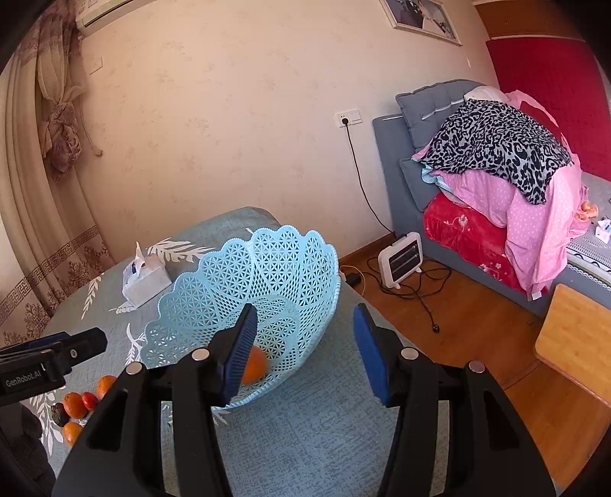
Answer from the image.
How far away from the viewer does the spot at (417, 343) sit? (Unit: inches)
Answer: around 35.8 inches
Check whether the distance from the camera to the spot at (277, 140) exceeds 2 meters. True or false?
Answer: false
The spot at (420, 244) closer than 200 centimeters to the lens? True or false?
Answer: true
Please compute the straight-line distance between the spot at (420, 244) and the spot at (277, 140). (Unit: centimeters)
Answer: around 99.4 centimeters
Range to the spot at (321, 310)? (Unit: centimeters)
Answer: around 19.6 centimeters
